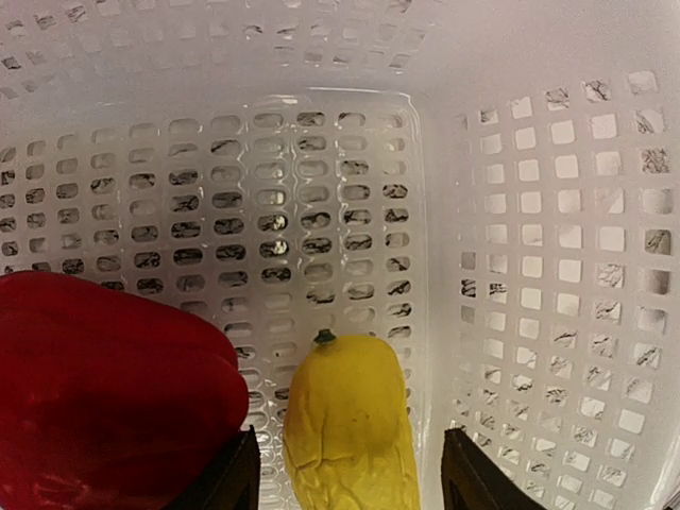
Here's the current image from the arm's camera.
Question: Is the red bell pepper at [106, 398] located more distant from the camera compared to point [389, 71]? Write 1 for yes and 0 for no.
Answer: 0

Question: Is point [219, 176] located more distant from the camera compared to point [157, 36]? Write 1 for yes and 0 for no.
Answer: 1

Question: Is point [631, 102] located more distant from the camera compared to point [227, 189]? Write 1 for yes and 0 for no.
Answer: 0

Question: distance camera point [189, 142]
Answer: 0.117 m

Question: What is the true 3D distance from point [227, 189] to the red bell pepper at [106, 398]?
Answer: 0.082 m

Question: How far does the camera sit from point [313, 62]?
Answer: 0.113 m

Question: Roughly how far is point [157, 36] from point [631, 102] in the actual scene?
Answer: 0.135 m

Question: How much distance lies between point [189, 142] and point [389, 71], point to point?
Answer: 0.078 m

